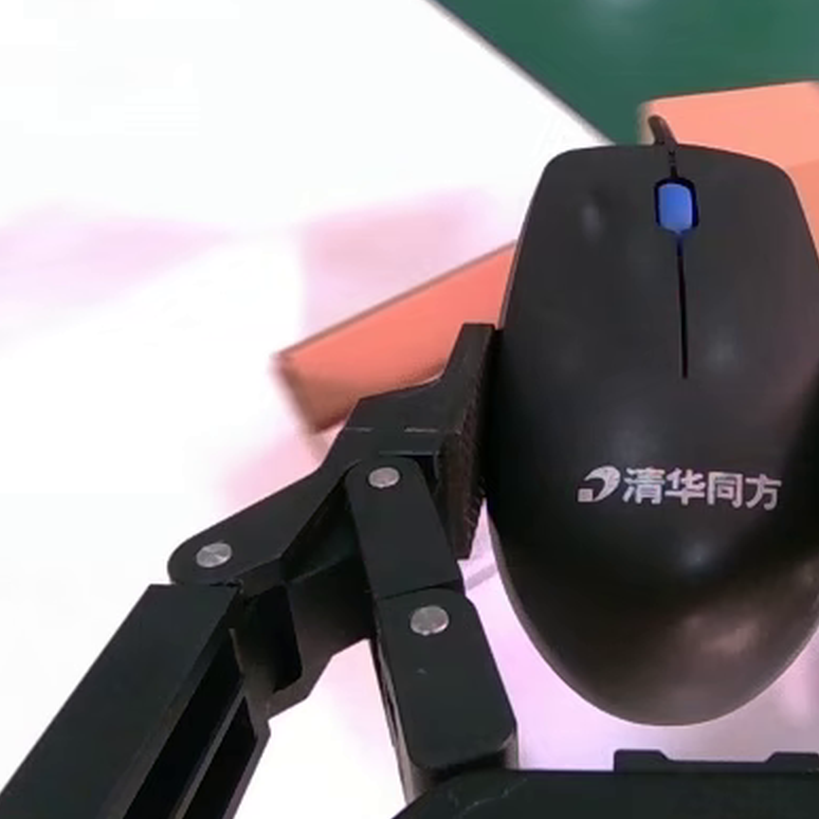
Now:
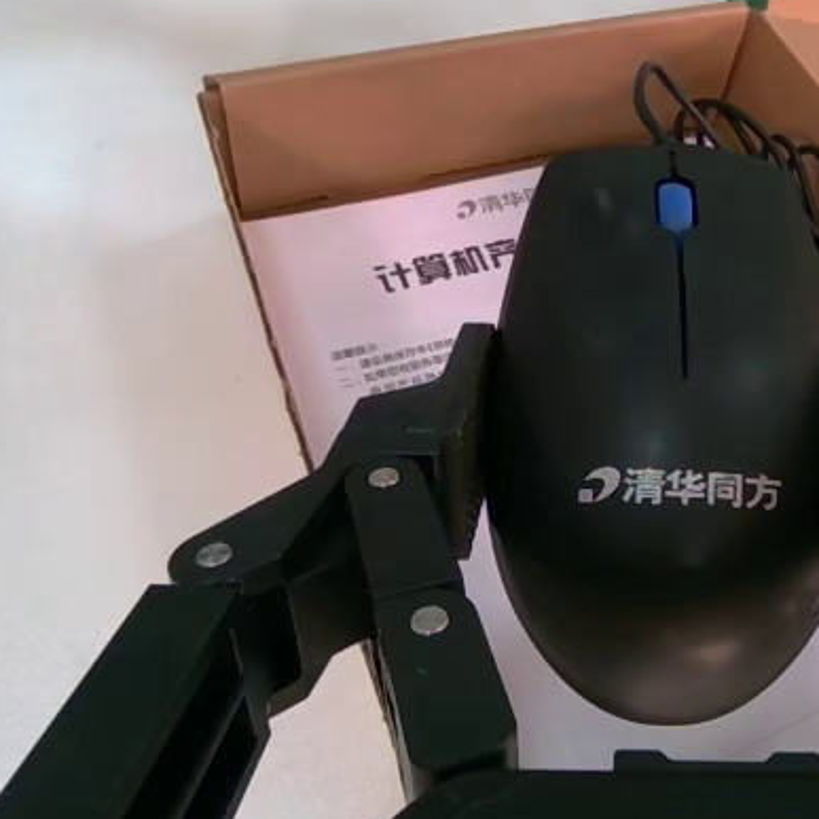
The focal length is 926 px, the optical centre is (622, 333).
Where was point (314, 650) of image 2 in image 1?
on the gripper
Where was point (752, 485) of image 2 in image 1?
moved
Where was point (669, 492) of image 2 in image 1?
moved
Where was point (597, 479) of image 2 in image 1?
moved
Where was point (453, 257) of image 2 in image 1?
hidden
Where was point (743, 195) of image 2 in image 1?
on the gripper
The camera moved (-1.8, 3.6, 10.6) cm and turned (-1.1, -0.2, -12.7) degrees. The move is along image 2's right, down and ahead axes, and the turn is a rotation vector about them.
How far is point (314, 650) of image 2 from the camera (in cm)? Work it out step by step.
Same point in image 1: it moves with the camera, so can't triangulate
Estimated depth ~ 10.7 cm
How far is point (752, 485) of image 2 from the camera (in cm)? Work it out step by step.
Same point in image 1: it moved, so can't triangulate
Estimated depth ~ 12.7 cm
